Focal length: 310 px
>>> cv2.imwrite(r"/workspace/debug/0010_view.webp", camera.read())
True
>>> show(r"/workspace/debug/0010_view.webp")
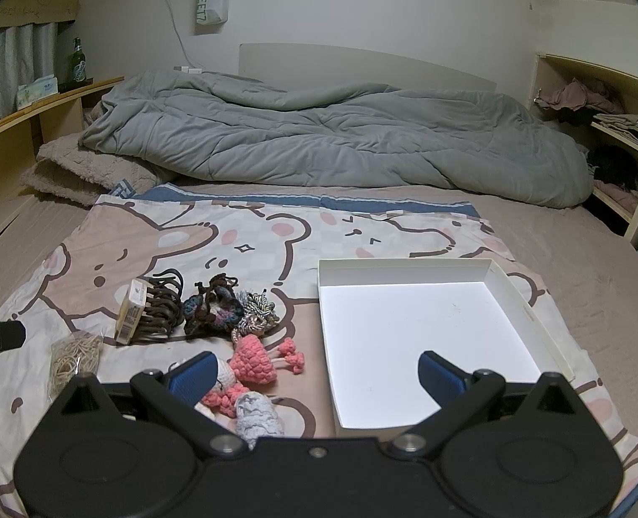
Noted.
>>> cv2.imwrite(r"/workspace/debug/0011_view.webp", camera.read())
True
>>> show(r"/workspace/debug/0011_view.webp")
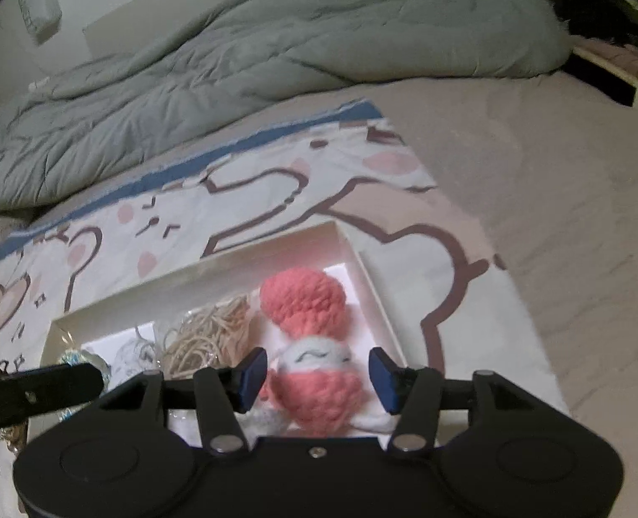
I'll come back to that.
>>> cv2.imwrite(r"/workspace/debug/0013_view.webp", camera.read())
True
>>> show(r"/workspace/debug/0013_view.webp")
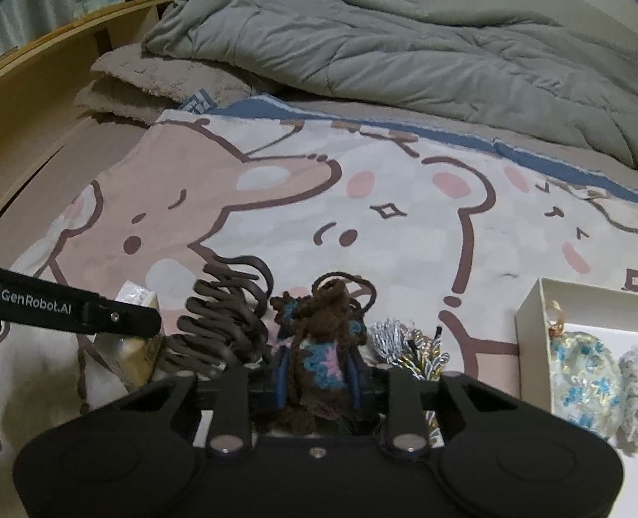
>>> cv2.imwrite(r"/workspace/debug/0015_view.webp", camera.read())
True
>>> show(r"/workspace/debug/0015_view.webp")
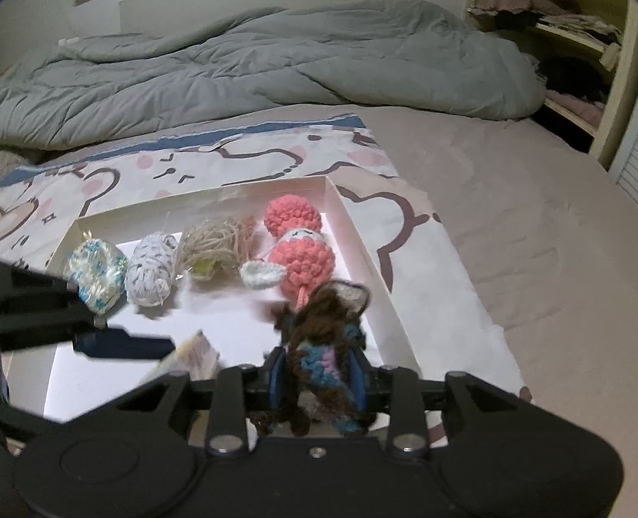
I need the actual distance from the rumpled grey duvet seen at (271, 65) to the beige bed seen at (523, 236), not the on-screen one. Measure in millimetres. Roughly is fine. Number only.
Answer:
649
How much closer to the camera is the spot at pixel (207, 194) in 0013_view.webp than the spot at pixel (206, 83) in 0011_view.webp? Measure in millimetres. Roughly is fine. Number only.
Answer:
178
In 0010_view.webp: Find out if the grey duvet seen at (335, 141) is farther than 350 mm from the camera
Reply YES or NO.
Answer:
YES.
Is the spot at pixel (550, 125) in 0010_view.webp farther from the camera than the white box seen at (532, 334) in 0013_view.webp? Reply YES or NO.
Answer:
YES.
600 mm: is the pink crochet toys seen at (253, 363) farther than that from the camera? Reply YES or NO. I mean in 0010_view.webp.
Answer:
NO.
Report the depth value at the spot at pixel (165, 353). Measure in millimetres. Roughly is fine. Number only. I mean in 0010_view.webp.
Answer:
360
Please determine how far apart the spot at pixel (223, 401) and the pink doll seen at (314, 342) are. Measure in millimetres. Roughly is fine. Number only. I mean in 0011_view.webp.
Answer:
92
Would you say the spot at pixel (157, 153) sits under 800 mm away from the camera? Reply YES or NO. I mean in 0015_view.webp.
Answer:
YES.
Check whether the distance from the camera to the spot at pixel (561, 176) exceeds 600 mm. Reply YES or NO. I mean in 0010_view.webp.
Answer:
YES.
